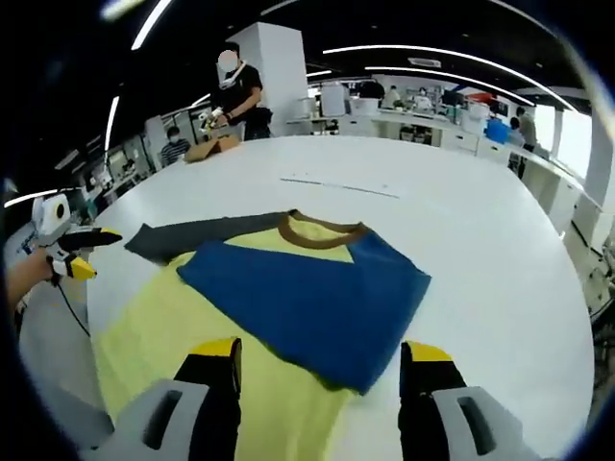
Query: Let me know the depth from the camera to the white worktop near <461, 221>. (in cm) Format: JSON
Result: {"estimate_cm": 28.3}
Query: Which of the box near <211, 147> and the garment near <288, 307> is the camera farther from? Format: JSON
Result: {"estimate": "box"}
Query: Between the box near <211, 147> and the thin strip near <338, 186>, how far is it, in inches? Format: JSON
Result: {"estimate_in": 39.6}
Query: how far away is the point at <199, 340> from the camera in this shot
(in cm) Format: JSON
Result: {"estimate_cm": 17.8}
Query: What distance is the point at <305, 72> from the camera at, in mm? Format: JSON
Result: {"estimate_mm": 2420}
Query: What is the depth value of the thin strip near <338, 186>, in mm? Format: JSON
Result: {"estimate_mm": 413}
